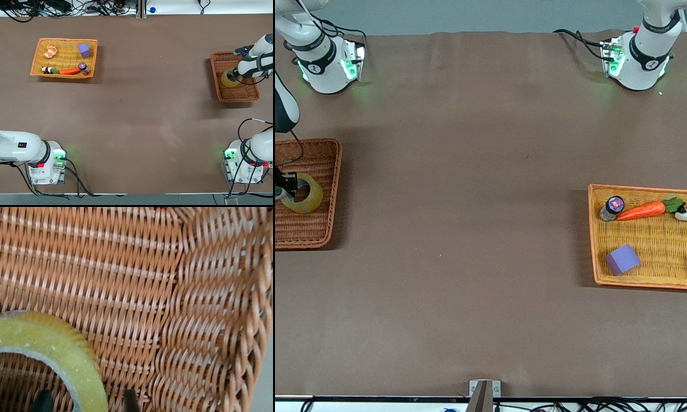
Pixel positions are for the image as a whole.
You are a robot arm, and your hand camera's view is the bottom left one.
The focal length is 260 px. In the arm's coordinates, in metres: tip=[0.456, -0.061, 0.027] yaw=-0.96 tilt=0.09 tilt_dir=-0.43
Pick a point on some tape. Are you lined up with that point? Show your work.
Tape: at (15, 331)
Where the gripper would land: (87, 403)
Gap right in the picture ≈ -0.036 m
Gap up in the picture ≈ 0.051 m
Picture right, in the arm's axes = (cos(yaw), sin(yaw)) = (cos(-0.96), sin(-0.96)) = (0.574, -0.819)
Picture up, in the arm's axes = (-sin(yaw), cos(yaw)) = (0.819, 0.574)
Move = gap right · picture right + gap up · picture up = -0.036 · (0.574, -0.819) + 0.051 · (0.819, 0.574) = (0.021, 0.059) m
Goal = tip + move = (0.456, -0.061) + (0.021, 0.059) = (0.477, -0.002) m
Distance to move = √(0.021² + 0.059²) = 0.063 m
Lined up (within 0.02 m)? 0.063 ≥ 0.02, so no
